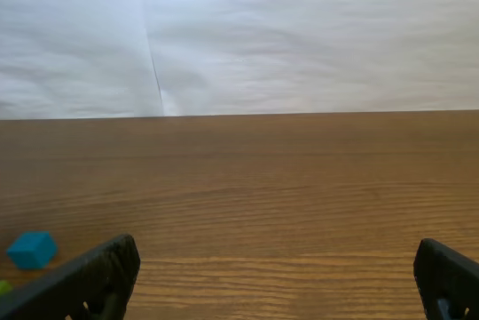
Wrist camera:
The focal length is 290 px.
- Which side would I find the blue cube on relative to my fingers, left or right? Use a full sentence.
- In the photo, the blue cube is found to the left of the gripper.
- Approach-axis distance from fingertips to the blue cube, please. Use a full sentence.
- The forward distance from the fingertips along the gripper's axis to the blue cube is 5.4 in.
